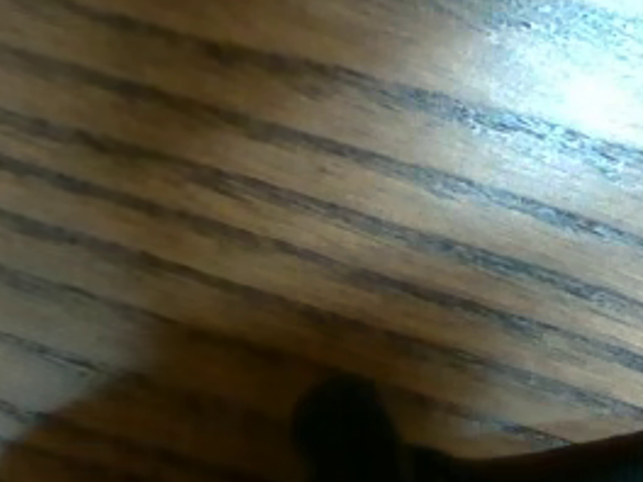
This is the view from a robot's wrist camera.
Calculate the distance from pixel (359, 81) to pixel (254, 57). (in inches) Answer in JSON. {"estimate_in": 0.5}
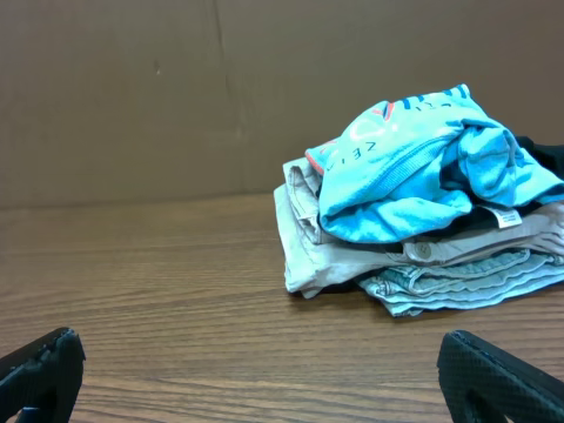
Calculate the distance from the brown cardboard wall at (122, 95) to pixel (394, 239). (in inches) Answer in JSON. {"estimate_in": 18.0}
